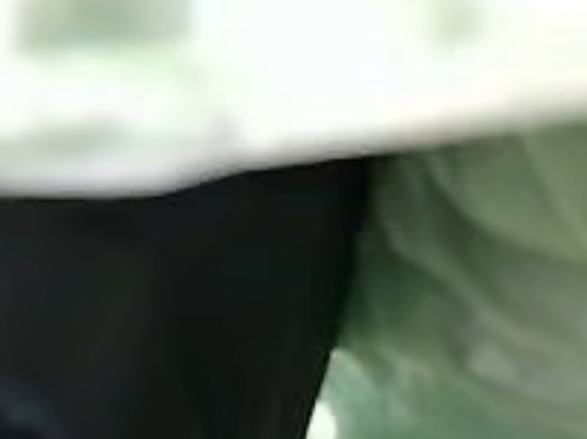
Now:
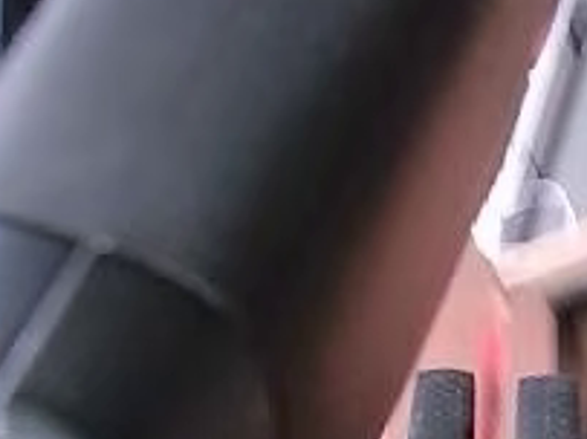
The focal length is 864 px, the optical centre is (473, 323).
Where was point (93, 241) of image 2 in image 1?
moved
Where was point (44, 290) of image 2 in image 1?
moved
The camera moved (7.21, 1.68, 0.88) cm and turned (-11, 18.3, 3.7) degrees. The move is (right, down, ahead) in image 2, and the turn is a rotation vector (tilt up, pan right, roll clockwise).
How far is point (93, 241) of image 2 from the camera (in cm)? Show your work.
Match in image 1: it moved, so can't triangulate
Depth by eye ≈ 5.2 cm
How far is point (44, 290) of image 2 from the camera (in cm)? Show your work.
Match in image 1: it moved, so can't triangulate
Depth by eye ≈ 5.1 cm
